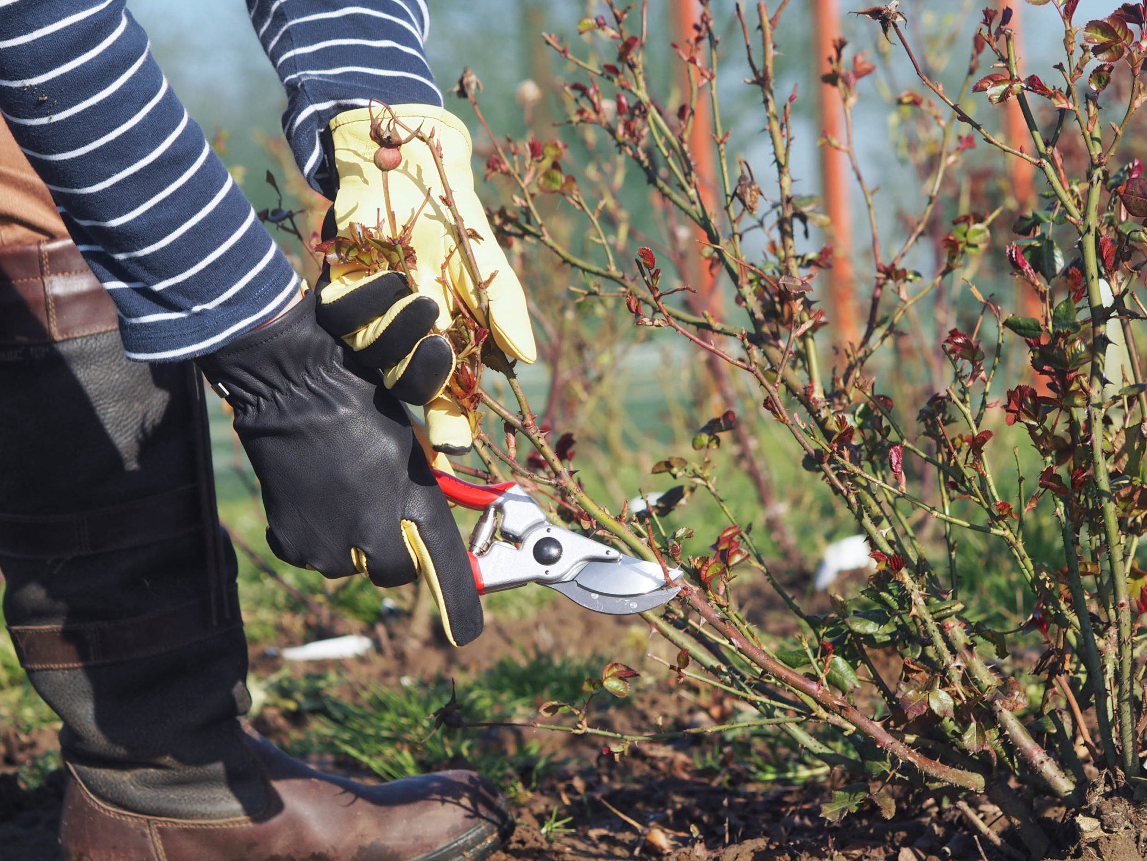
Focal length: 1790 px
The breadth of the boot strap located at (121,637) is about 25 millimetres.
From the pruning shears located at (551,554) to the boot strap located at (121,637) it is 304 millimetres.
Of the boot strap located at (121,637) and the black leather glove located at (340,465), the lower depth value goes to the black leather glove.
